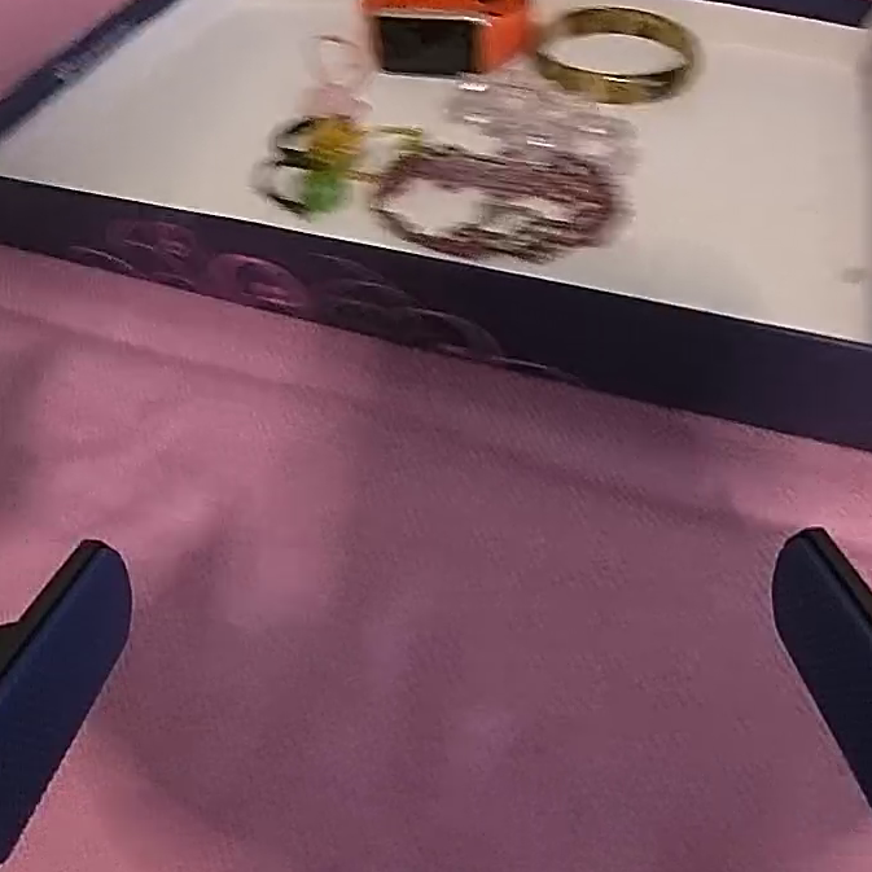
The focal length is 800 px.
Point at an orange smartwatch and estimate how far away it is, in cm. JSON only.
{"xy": [432, 27], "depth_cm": 26.3}
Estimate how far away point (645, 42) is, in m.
0.286
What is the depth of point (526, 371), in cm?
18.0
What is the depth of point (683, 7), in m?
0.278
